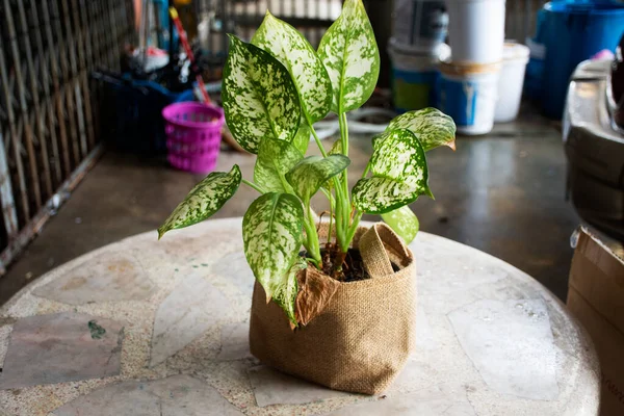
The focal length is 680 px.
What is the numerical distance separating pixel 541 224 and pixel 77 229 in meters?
2.10

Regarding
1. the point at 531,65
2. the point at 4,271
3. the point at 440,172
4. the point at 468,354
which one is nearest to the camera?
the point at 468,354

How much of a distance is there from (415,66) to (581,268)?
3177 millimetres

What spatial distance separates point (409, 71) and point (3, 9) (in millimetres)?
2524

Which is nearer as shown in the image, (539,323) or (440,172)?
(539,323)

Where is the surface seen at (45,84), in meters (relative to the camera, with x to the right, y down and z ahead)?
(-1.21, -0.56, 3.09)

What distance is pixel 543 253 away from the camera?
2869mm

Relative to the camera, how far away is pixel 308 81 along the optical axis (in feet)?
3.29

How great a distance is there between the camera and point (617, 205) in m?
2.45

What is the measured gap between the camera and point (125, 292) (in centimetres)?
136

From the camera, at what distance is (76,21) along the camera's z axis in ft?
11.5

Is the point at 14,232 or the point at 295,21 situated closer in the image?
the point at 14,232

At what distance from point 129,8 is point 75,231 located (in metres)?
2.07

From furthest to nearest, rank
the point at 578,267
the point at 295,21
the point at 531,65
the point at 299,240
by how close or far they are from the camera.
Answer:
the point at 295,21
the point at 531,65
the point at 578,267
the point at 299,240

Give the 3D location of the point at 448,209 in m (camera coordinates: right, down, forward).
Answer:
(0.65, 0.01, 3.25)

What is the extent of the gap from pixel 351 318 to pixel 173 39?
132 inches

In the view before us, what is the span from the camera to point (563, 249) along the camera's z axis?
9.53 ft

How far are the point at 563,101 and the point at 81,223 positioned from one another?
3.12m

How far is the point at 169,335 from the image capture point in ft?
4.07

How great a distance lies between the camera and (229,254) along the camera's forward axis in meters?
1.51

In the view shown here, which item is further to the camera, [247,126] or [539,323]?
[539,323]

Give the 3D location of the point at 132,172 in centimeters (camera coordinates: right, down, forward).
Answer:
(-97, -19, 366)

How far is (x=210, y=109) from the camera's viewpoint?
12.2ft
